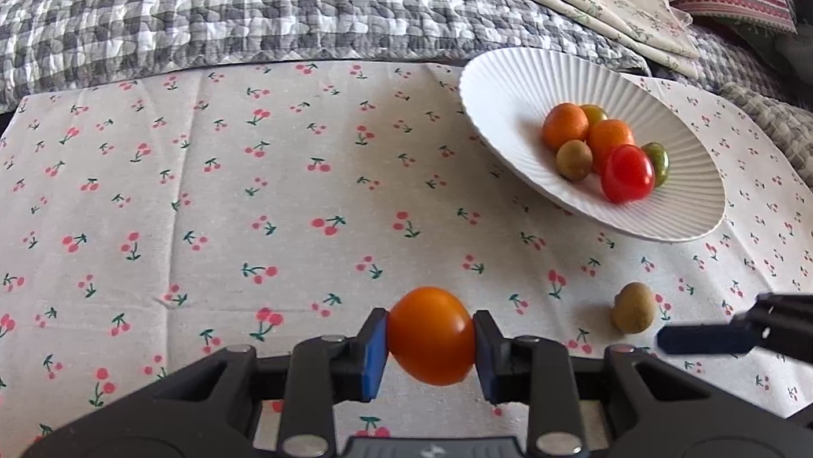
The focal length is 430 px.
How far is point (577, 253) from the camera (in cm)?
25.0
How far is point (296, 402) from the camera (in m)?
0.070
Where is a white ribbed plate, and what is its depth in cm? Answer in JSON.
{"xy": [509, 88], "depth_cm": 31.9}
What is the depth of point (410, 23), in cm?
35.4
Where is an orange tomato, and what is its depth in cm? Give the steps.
Pixel: (429, 329)
Edge pixels: (431, 287), (431, 384)
Apparent size = 384 - 287 = 97 px
True size ~ 3.3 cm
Depth = focal length * true size / apparent size = 430 * 3.3 / 97 = 14.6 cm
